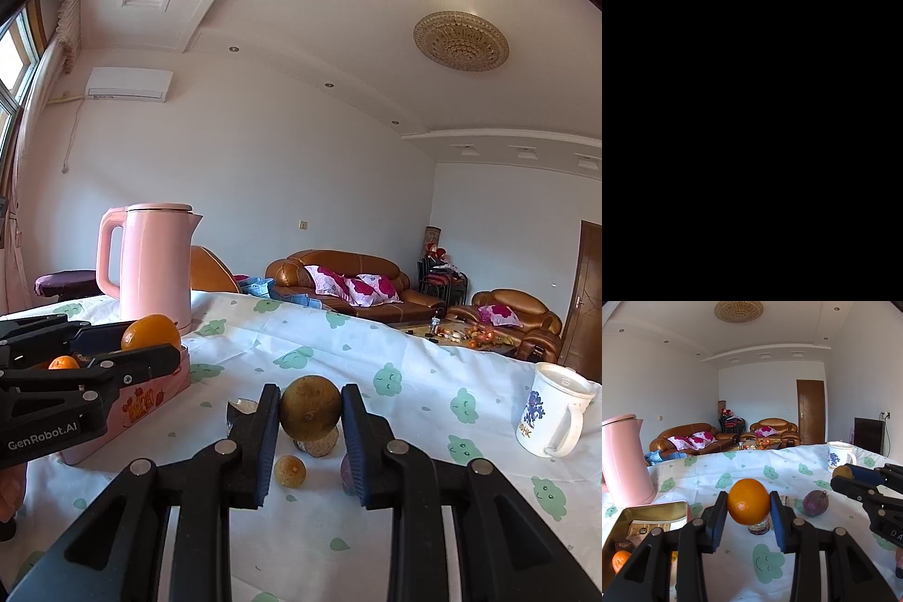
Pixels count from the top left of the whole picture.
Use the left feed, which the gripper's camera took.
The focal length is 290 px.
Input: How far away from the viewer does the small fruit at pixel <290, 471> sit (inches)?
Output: 7.4 inches or so.
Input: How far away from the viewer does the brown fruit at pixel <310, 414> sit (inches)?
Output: 4.0 inches or so.
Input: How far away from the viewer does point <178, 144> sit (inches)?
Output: 83.8 inches or so.
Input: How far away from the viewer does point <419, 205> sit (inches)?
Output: 162.5 inches or so.
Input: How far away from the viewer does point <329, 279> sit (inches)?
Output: 102.6 inches or so.
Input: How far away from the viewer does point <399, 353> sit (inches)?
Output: 16.3 inches or so.
